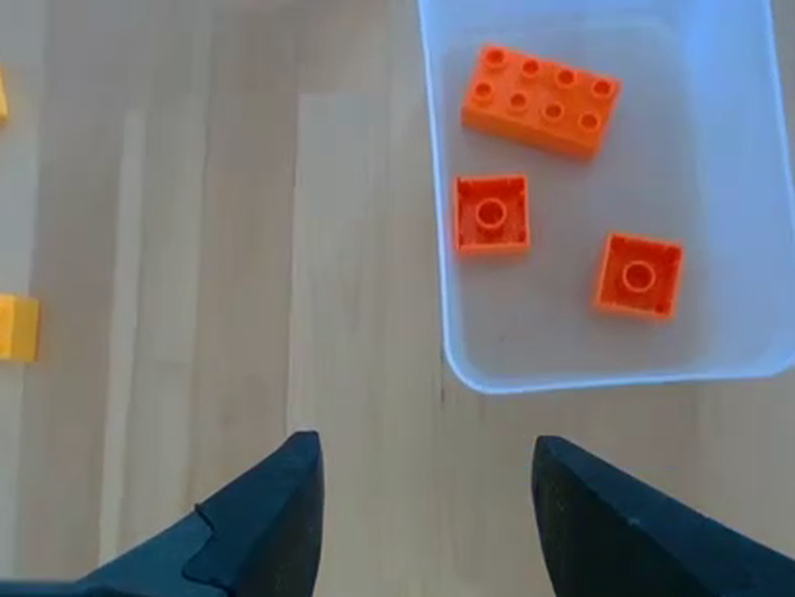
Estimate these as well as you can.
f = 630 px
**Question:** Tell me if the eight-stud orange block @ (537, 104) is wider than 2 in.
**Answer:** no

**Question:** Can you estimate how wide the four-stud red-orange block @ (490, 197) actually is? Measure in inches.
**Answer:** 1.3 in

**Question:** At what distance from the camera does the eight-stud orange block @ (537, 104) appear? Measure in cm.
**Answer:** 28.4 cm

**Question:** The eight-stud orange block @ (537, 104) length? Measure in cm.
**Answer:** 6.5 cm

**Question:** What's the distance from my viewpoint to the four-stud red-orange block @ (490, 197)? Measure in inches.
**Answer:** 11.4 in

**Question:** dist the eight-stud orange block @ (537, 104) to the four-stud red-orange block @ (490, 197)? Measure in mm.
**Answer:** 46 mm

